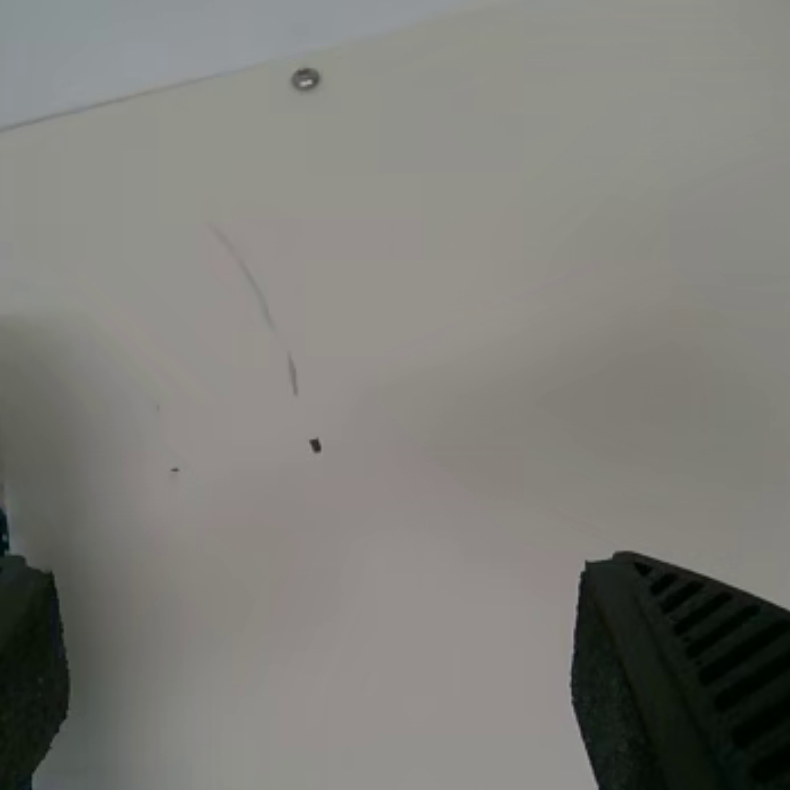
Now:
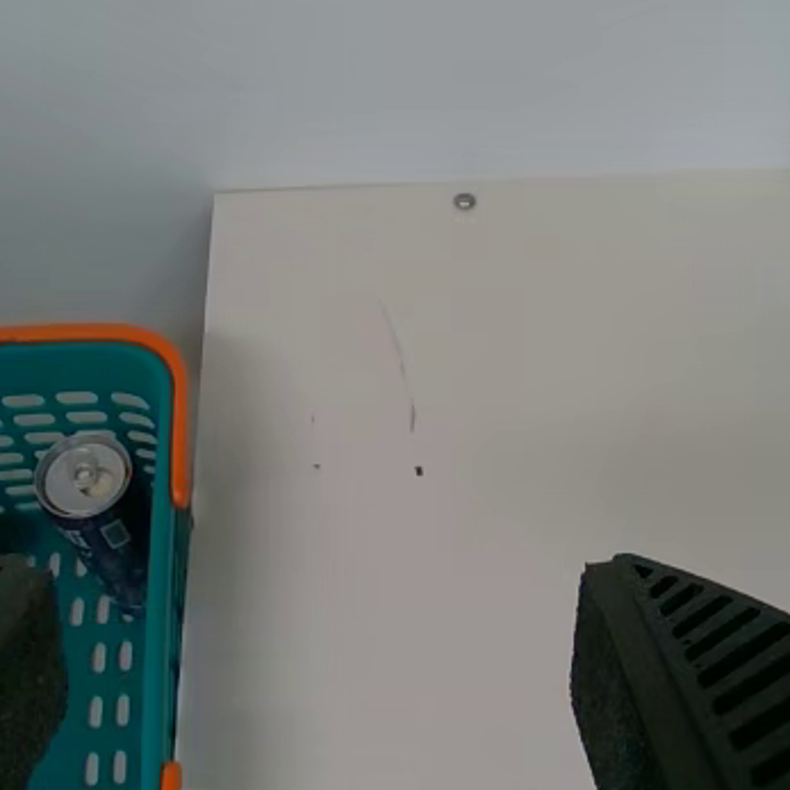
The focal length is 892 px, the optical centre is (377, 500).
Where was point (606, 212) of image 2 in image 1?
[491, 56]
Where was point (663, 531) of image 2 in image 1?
[663, 456]
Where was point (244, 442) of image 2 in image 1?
[70, 460]
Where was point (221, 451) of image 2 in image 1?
[41, 479]
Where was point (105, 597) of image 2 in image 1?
out of view
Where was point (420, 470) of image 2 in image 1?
[316, 444]
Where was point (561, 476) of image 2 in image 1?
[509, 412]
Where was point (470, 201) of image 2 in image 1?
[312, 78]
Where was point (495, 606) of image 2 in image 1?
[458, 612]
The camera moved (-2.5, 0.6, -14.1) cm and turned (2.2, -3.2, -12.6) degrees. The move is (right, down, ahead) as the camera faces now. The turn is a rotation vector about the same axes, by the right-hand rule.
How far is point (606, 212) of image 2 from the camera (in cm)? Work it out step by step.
Same point in image 1: (491, 56)
Lens distortion: small
Without the rotation = (491, 56) rotated by (-2.2, 3.2, 12.6) degrees = (629, 133)
Shift in y = 133 - 212 = -79 px
Pixels from centre = 133 - 500 = -367 px
Depth = (focal length * move down - pixels from centre * move ahead) / shift = (892 * 0.6 - (-367) * (-14.1)) / (-79) = (535.2 - 5174.7) / (-79) = -4639.5 / (-79) = 58.7 cm
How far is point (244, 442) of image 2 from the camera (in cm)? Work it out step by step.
Same point in image 1: (70, 460)
Lens distortion: small
Without the rotation = (70, 460) rotated by (-2.2, 3.2, 12.6) degrees = (137, 435)
Shift in x = 137 - 244 = -107 px
Pixels from centre = 137 - 377 = -240 px
Depth = (focal length * move right - pixels from centre * move ahead) / shift = (892 * (-2.5) - (-240) * (-14.1)) / (-107) = (-2230 - 3384) / (-107) = -5614 / (-107) = 52.5 cm
